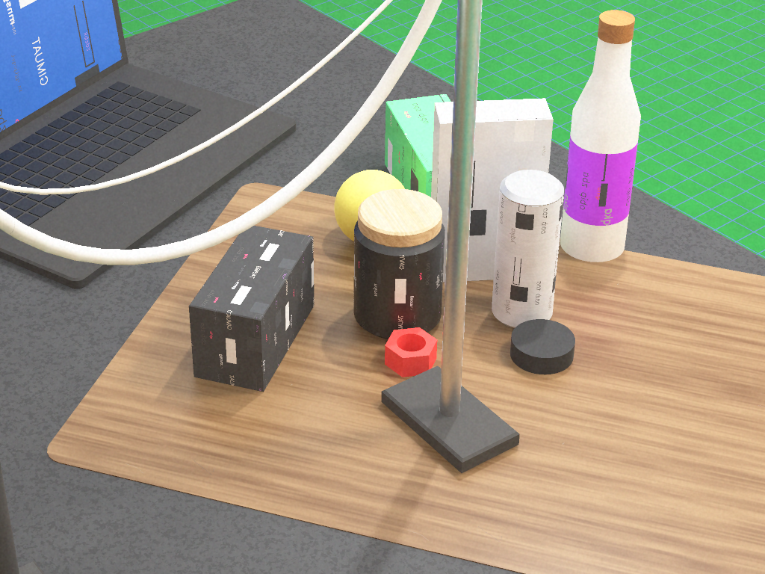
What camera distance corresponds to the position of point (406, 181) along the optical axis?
1504 millimetres

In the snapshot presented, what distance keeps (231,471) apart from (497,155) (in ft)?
1.170

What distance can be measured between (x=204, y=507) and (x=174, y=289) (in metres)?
0.281

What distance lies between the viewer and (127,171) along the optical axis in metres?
1.539

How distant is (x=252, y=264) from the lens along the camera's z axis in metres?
1.302

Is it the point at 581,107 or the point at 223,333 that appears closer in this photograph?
the point at 223,333

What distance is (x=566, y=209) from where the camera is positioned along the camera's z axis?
56.42 inches

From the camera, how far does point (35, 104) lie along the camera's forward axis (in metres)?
1.614

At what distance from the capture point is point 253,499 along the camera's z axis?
3.878ft

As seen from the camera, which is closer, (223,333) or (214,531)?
(214,531)

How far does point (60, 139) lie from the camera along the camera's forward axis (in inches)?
62.40

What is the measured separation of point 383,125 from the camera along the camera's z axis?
1.641 m

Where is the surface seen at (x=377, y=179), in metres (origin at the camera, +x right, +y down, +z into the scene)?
(-0.004, -0.097, 1.422)

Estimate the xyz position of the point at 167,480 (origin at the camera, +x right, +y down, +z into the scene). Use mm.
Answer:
(-164, 147, 1198)

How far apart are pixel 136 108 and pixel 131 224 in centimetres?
21.9

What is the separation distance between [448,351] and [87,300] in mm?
362

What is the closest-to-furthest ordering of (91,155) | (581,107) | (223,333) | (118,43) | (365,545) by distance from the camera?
(365,545), (223,333), (581,107), (91,155), (118,43)
